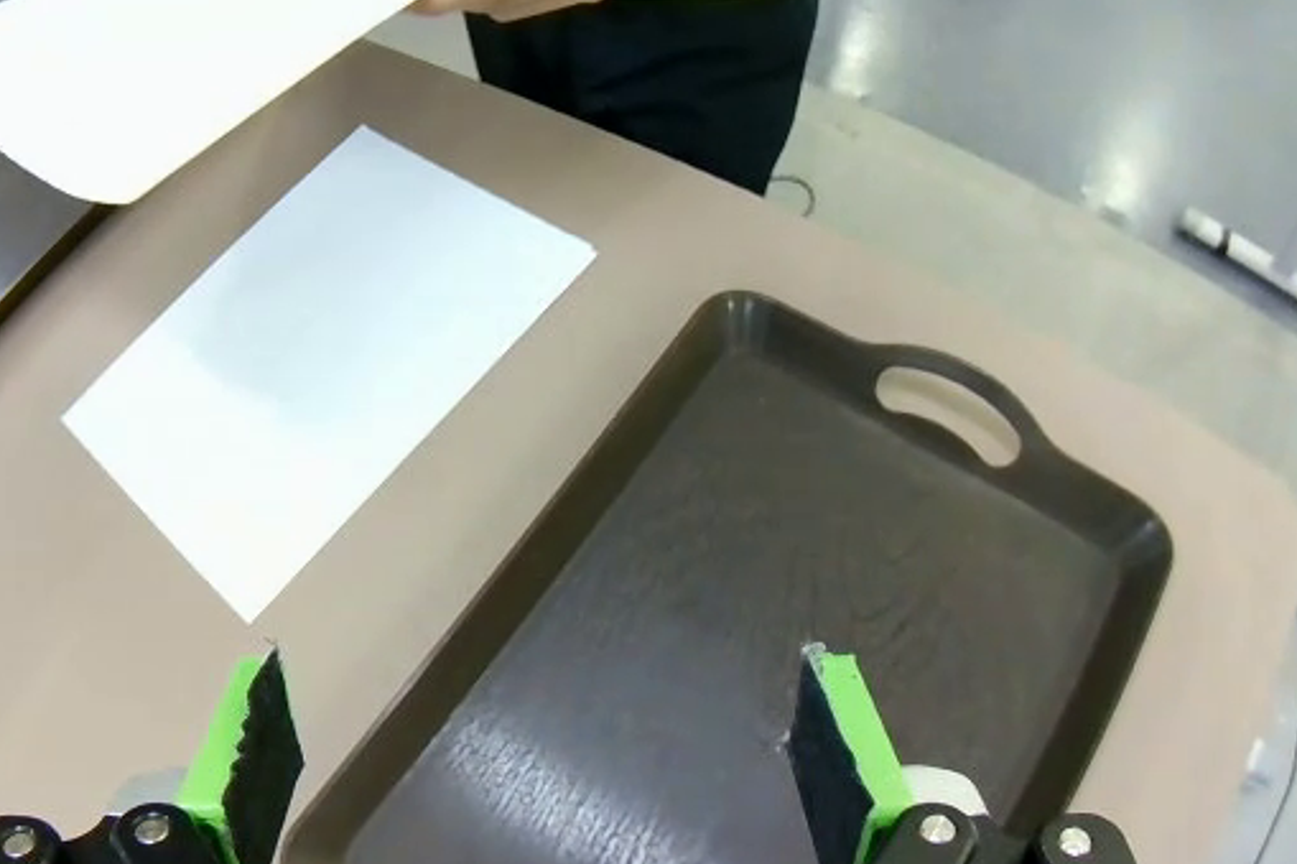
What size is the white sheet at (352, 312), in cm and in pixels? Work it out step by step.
Actual span ≈ 29.3 cm
Endpoints: (153, 522), (473, 186)
Span in pixels = √((473 − 153)² + (522 − 186)²) = 464 px
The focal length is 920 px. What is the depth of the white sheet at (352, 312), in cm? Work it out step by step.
Depth = focal length × actual span ÷ span in pixels = 920 × 29.3 ÷ 464 = 58.1 cm
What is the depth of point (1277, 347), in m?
1.363
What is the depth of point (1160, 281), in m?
1.473
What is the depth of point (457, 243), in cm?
57.3
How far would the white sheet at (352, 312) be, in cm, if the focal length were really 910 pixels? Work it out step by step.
Depth = focal length × actual span ÷ span in pixels = 910 × 29.3 ÷ 464 = 57.5 cm
